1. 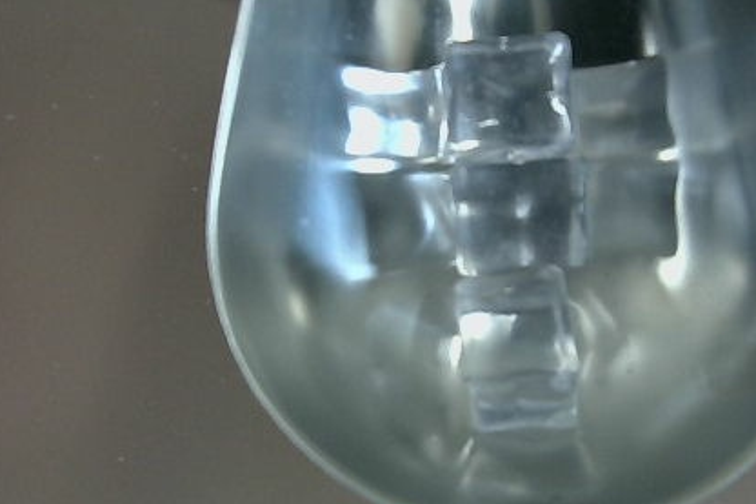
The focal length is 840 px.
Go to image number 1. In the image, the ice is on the right.
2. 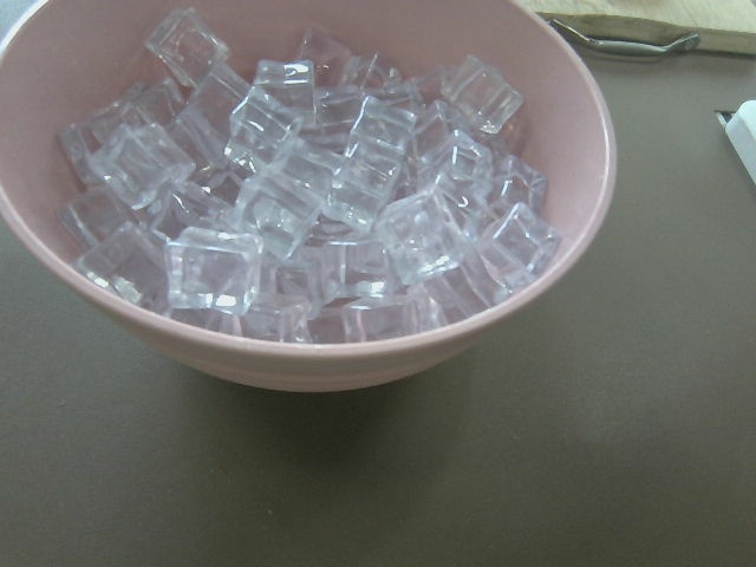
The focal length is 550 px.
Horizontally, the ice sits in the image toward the left.
